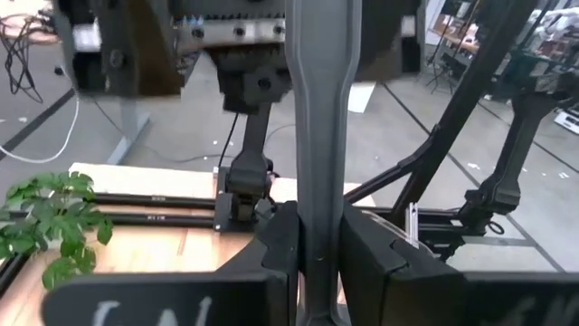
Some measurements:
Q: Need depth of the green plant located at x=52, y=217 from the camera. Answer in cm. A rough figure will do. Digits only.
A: 45
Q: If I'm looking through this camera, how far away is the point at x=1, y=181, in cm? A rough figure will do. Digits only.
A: 167
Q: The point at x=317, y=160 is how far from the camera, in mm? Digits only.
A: 81
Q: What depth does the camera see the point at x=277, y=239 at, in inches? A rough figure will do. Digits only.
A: 3
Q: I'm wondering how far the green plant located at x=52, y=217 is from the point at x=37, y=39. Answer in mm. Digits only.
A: 1455
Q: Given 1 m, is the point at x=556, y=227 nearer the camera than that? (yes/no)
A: No
